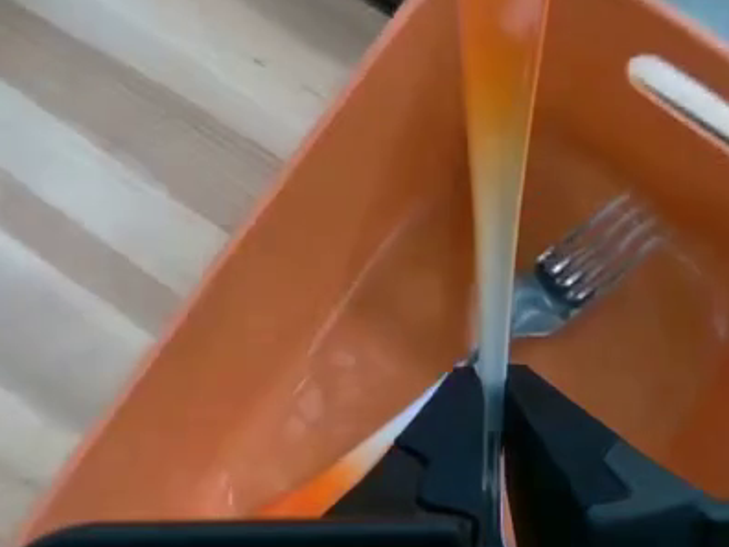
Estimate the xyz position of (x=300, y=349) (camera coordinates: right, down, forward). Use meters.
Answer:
(-0.021, 0.026, 0.204)

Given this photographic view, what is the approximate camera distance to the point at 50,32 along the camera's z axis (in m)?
0.235

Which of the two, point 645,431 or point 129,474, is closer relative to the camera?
point 129,474

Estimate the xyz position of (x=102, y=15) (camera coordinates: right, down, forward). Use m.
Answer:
(-0.095, -0.095, 0.234)

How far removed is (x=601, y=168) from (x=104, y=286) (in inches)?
7.07

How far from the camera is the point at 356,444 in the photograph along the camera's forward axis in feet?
0.669

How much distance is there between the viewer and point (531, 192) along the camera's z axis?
20.6 cm

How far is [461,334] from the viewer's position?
0.203 meters

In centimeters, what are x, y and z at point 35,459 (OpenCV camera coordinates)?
(-11.3, 6.5, 21.9)

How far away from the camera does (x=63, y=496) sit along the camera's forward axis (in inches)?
5.32

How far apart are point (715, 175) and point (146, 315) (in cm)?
19.2

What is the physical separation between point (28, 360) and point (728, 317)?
245 millimetres

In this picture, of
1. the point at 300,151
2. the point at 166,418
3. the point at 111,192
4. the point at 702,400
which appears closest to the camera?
the point at 300,151

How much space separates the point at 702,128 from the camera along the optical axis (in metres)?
0.151

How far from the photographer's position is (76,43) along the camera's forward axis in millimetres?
234

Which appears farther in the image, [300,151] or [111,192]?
[111,192]

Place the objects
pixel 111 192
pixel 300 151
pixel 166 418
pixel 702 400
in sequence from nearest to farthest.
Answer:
pixel 300 151 → pixel 166 418 → pixel 702 400 → pixel 111 192

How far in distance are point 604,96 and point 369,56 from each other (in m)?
0.076

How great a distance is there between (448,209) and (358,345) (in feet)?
0.186

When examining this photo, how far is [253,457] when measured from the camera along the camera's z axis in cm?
20.5

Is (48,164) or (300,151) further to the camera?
(48,164)

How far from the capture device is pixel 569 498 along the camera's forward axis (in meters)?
0.061

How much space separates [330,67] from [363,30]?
0.018 meters
